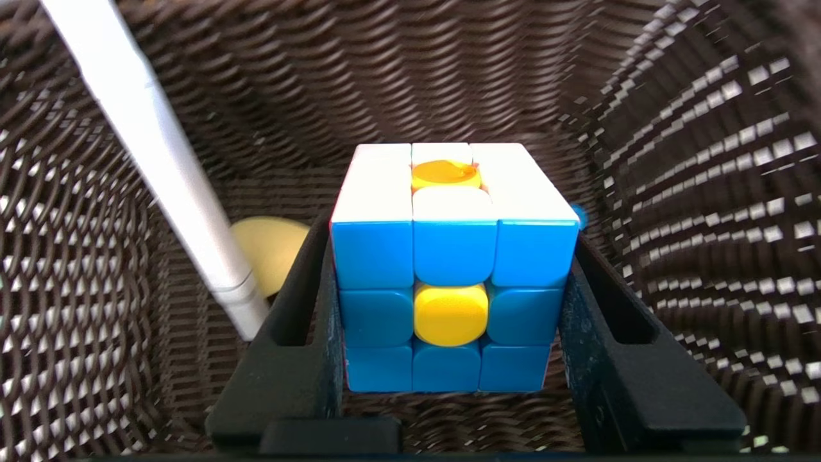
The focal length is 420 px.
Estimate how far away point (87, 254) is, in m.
0.185
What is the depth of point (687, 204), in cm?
15.2
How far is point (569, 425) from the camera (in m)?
0.173
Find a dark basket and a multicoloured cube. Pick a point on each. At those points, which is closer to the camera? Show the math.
Dark basket: pixel (654, 94), depth: about 15.8 cm
Multicoloured cube: pixel (454, 248), depth: about 10.5 cm
Depths: 10.5 < 15.8
Closer to the camera: multicoloured cube
